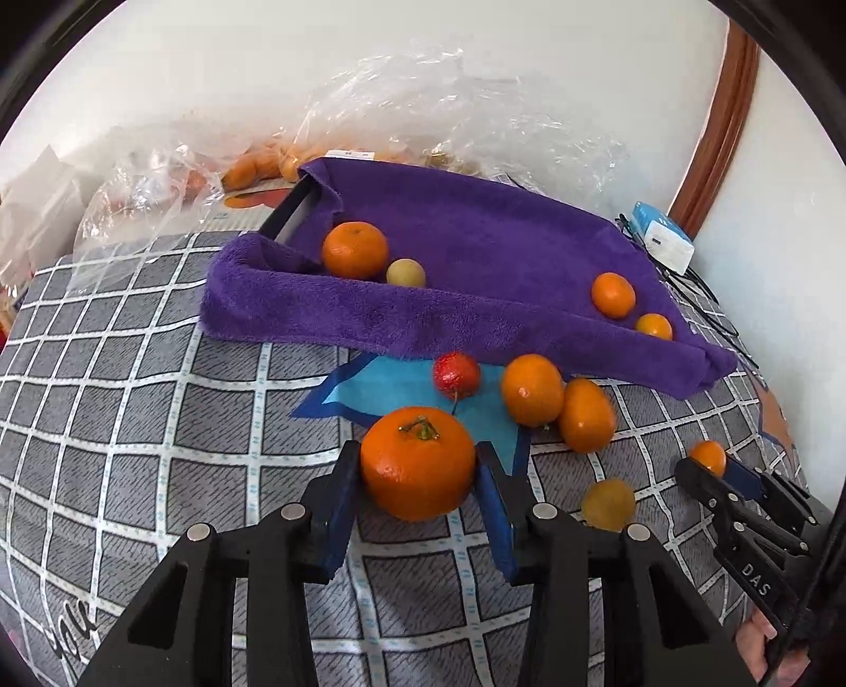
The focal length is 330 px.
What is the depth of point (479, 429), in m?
0.15
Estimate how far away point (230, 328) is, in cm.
15.0
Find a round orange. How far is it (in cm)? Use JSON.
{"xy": [355, 250], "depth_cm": 17.7}
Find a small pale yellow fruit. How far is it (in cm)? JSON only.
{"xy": [405, 274], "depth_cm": 18.0}
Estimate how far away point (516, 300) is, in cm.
21.4
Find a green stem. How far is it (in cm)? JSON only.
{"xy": [426, 432], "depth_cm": 10.2}
